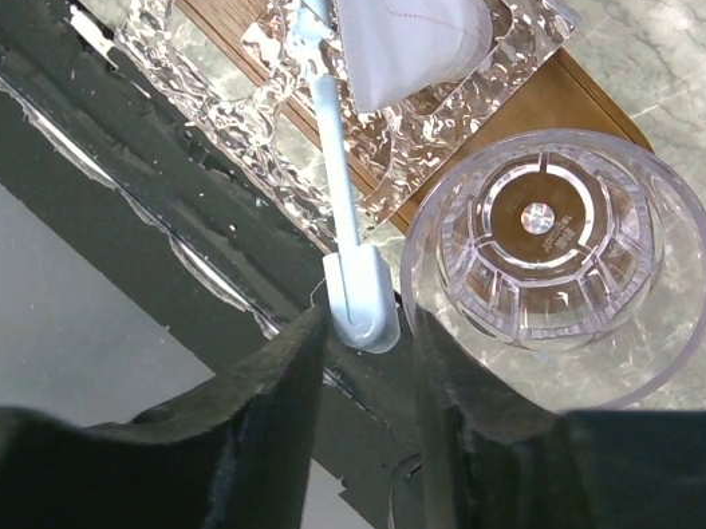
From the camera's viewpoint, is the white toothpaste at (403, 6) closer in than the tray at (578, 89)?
Yes
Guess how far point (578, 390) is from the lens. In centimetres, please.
Roughly 27.3 centimetres
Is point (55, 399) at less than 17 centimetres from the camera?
No
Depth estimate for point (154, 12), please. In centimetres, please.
Roughly 15.8 centimetres
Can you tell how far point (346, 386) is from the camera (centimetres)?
Roughly 30.4 centimetres
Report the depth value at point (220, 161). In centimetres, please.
Roughly 28.5 centimetres
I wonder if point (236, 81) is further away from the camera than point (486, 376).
Yes
